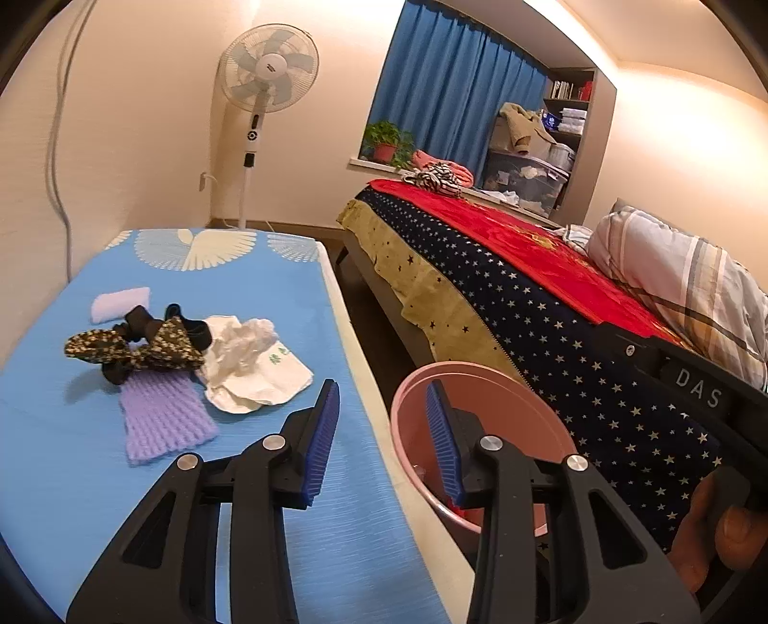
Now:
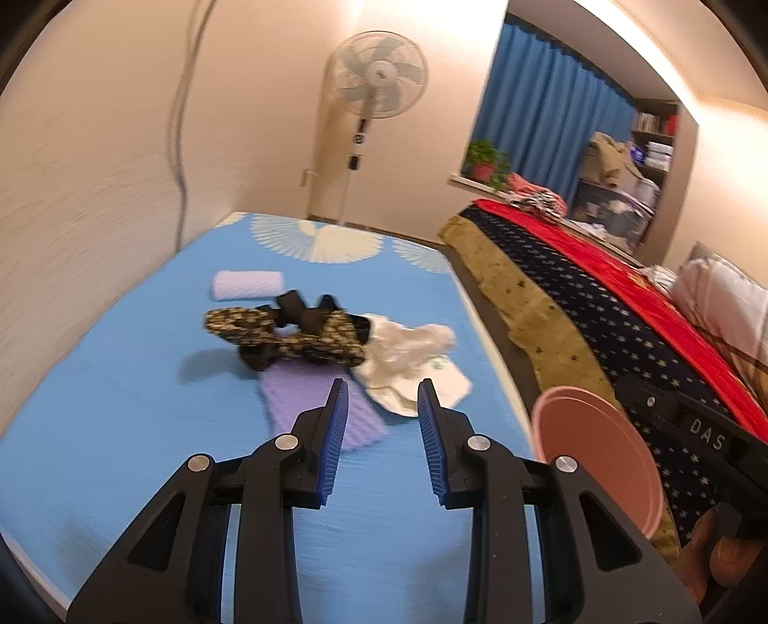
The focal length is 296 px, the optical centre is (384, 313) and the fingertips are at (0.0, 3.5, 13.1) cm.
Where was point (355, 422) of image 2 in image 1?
[187, 423]
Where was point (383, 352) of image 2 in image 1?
[218, 353]
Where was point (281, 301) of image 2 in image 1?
[128, 318]
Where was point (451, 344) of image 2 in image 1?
[267, 338]
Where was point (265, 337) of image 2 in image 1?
[115, 353]
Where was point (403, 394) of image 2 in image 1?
[233, 392]
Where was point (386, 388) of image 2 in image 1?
[220, 387]
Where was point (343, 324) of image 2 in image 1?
[174, 332]
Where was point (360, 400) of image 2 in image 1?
[195, 402]
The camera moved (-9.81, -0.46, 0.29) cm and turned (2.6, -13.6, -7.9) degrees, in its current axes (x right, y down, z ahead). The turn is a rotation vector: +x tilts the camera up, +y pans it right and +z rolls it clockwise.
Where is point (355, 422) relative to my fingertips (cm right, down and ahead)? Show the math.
Match in image 1: (187, 423)
Lens distortion: too large to triangulate
Depth ≈ 21.3 cm
Right of the camera ≈ -2.2 cm
Down from the camera ≈ 8.2 cm
From the fingertips = (right, down, depth) − fingertips = (-2.2, 8.2, 21.3) − (0.0, 3.5, 13.1) = (-2.2, 4.7, 8.2) cm
Is that point where the fingertips would close? no
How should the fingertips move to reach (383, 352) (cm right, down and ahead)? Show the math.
Match in image 1: (218, 353)
Lens distortion: too large to triangulate
Depth ≈ 27.2 cm
Right of the camera = (x − centre x) × depth ÷ focal length = (383 − 384) × 27.2 ÷ 296 = -0.1 cm
Down from the camera = (y − centre y) × depth ÷ focal length = (352 − 313) × 27.2 ÷ 296 = 3.6 cm
From the fingertips = (right, down, depth) − fingertips = (-0.1, 3.6, 27.2) − (0.0, 3.5, 13.1) = (-0.1, 0.1, 14.1) cm
Is that point where the fingertips would close? no
